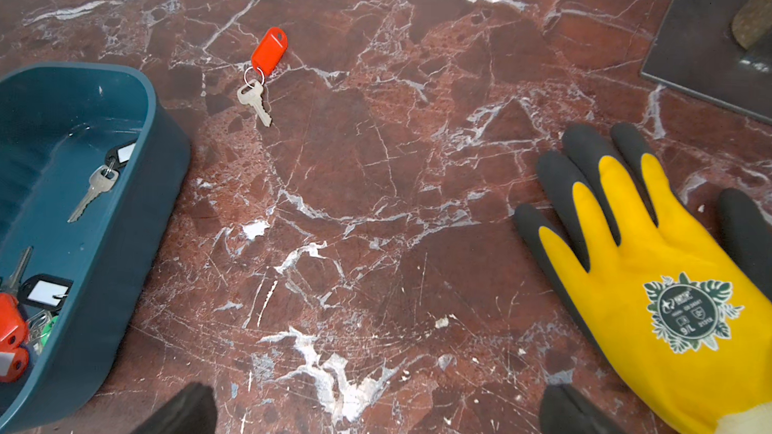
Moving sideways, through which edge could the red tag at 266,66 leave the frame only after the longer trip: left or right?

right

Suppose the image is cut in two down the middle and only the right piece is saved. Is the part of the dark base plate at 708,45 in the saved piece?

yes

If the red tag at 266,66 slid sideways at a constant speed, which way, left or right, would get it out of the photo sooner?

left

